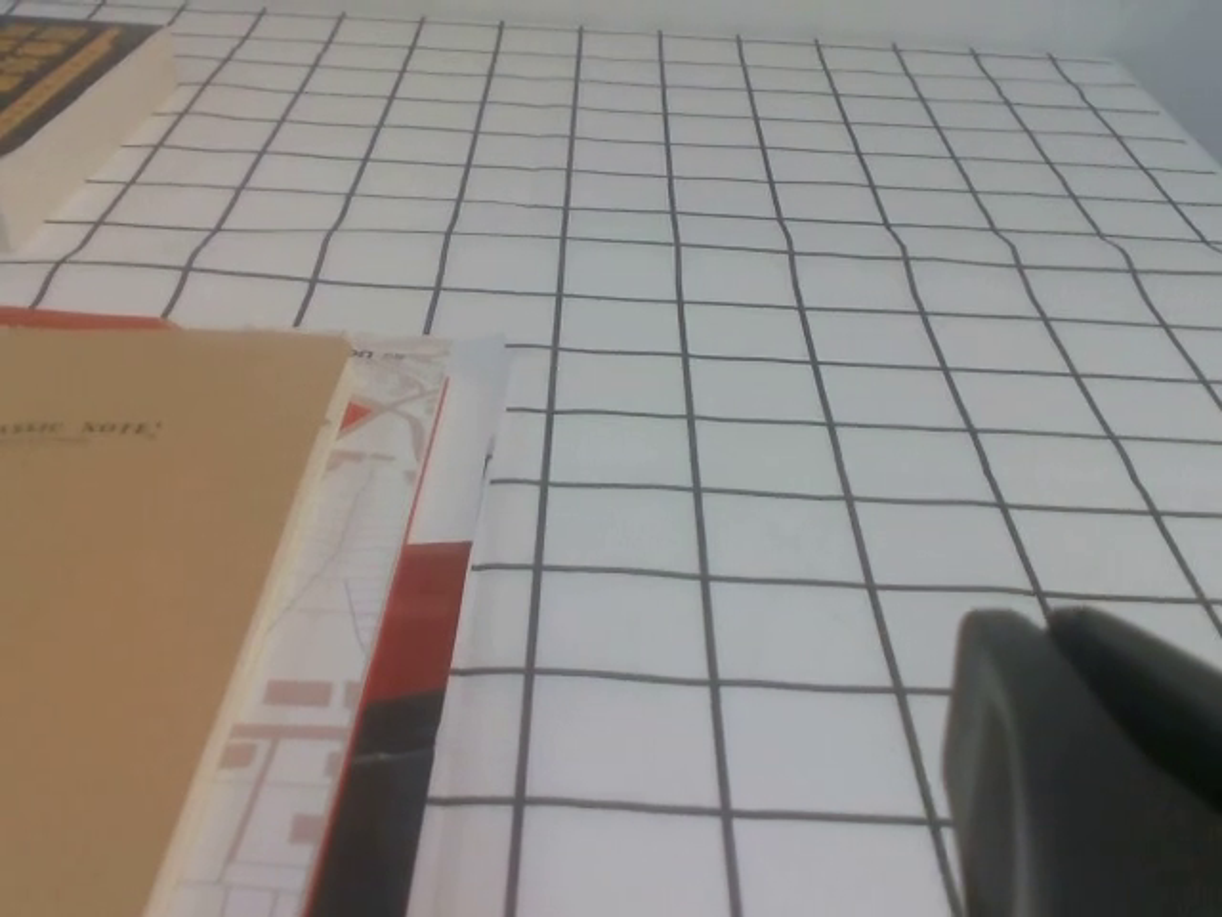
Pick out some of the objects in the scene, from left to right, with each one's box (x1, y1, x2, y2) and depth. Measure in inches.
1. brown notebook: [0, 331, 349, 917], 12.1 in
2. thick book: [0, 15, 176, 250], 19.2 in
3. thick book: [166, 334, 508, 917], 9.7 in

